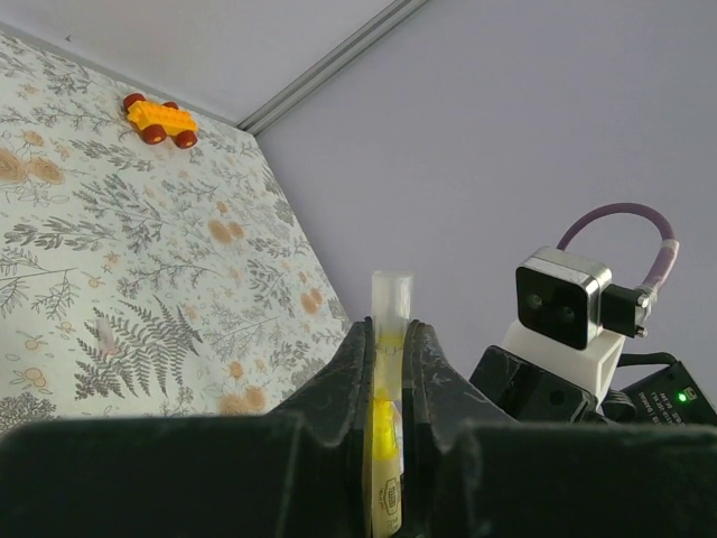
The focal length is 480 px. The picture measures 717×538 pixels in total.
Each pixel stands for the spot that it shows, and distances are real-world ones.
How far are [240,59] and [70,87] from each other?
0.287 metres

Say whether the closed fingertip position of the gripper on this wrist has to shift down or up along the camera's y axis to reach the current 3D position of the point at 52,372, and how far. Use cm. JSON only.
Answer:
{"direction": "down", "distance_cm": 5.9}

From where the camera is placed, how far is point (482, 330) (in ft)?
2.658

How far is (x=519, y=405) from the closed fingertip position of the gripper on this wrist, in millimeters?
115

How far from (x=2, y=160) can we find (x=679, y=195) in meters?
0.837

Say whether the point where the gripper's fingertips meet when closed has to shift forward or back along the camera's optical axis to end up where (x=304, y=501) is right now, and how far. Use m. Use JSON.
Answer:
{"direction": "back", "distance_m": 0.108}

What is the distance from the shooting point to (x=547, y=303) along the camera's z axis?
0.766 ft

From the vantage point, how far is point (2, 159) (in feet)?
1.496

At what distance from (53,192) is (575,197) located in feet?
2.277

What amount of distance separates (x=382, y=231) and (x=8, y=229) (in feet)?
1.855

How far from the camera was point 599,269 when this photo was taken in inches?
8.87

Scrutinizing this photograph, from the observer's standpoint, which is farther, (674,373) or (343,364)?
(674,373)

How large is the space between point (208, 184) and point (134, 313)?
291 millimetres

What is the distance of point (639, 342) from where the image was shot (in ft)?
2.334

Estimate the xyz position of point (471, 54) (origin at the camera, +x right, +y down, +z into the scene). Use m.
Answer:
(0.194, -0.367, 0.811)

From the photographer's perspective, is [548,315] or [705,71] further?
[705,71]

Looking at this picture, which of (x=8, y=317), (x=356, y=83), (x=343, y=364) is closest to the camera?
(x=343, y=364)

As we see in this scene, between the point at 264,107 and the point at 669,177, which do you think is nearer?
the point at 669,177

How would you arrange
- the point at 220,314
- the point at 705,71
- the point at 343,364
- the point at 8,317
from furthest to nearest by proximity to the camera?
the point at 705,71, the point at 220,314, the point at 8,317, the point at 343,364

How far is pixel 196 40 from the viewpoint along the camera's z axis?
0.720 m

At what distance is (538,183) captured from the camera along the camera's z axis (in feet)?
2.532

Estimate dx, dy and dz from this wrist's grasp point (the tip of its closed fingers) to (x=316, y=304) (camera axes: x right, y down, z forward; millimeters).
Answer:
(-78, 38, 650)

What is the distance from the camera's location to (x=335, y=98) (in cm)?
90.8

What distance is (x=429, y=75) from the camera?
84.0 centimetres

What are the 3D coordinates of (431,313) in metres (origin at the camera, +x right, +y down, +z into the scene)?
(0.131, 0.078, 0.843)

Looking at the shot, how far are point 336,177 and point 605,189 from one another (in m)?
0.469

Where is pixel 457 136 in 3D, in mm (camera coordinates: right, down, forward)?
(173, -229, 822)
